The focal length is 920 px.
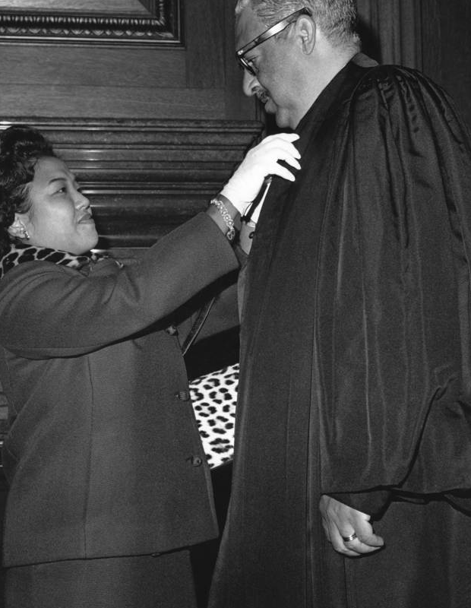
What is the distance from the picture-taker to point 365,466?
128cm

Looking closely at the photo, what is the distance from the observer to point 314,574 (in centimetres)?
142

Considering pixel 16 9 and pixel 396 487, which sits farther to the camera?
pixel 16 9

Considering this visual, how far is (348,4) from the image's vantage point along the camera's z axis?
1.65m

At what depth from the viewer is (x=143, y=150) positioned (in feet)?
8.17

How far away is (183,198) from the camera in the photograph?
8.40ft

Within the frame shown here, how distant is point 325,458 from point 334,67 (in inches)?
28.6

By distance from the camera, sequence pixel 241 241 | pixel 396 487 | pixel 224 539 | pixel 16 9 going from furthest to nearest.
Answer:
1. pixel 16 9
2. pixel 241 241
3. pixel 224 539
4. pixel 396 487

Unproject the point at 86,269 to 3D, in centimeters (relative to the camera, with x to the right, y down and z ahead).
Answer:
(-31, -7, 194)

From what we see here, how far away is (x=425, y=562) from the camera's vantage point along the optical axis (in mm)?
1405

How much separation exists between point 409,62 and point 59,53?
39.1 inches

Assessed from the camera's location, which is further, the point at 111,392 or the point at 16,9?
the point at 16,9

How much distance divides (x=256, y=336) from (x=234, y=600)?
1.43 ft

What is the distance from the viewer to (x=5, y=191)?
200cm

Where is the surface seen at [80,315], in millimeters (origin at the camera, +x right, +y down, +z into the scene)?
(-289, 22, 1714)

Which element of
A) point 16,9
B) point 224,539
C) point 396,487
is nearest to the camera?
point 396,487

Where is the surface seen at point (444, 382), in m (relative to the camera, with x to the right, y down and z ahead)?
(0.30, 0.11, 1.31)

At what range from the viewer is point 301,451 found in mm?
1442

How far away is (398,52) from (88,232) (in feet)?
3.83

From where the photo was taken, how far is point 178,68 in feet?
8.62

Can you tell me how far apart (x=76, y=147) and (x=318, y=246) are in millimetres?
1176

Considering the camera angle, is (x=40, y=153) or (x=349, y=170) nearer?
(x=349, y=170)

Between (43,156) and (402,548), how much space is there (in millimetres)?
1190
